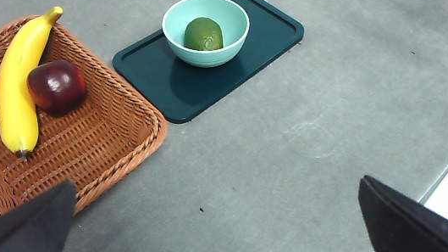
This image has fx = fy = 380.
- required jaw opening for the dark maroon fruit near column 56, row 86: 6.1 centimeters
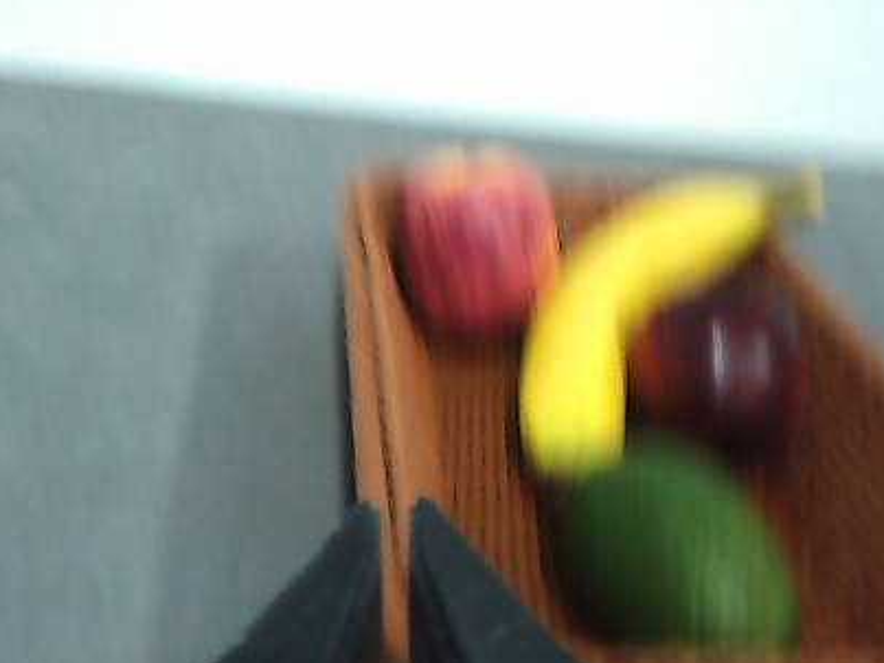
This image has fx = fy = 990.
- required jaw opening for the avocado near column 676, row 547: 6.2 centimeters
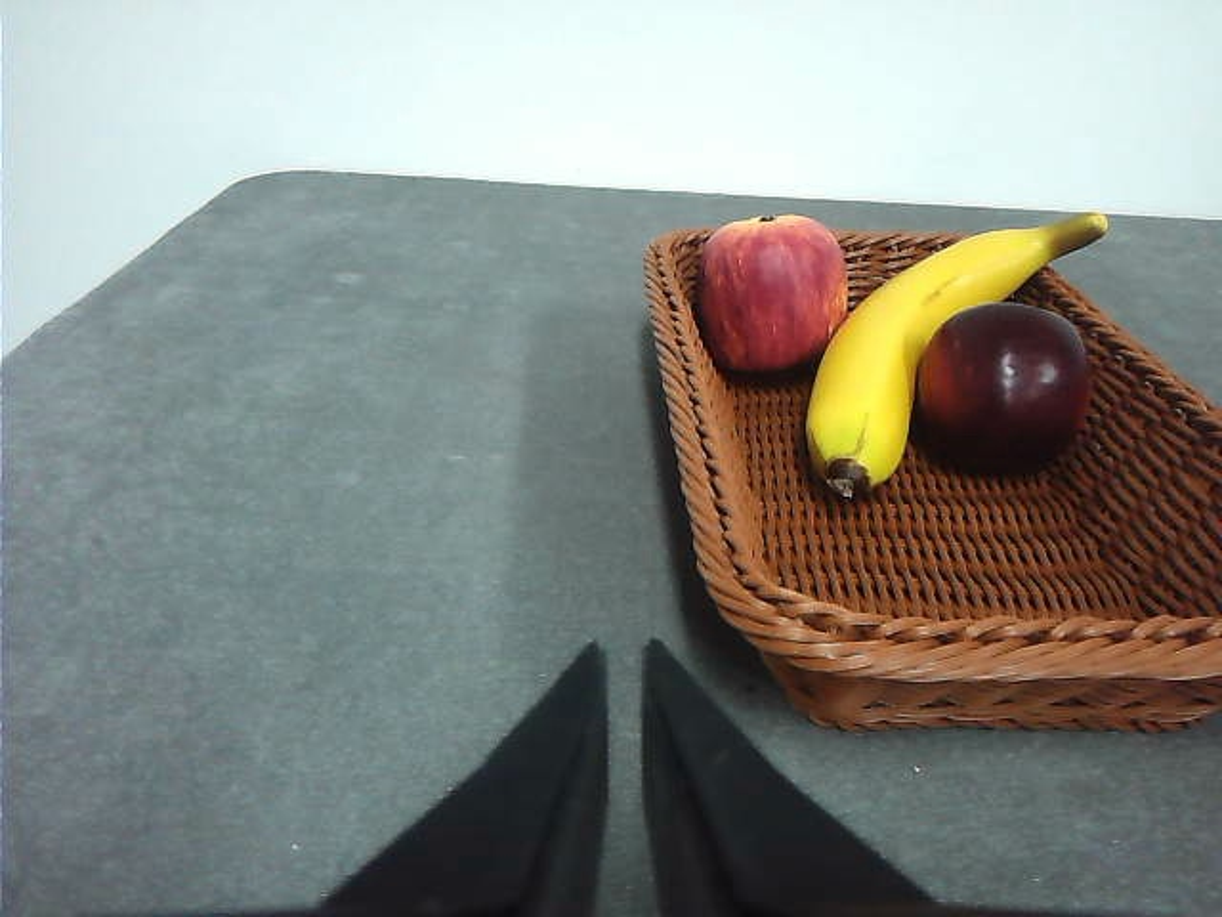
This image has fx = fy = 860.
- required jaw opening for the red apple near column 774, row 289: 6.5 centimeters
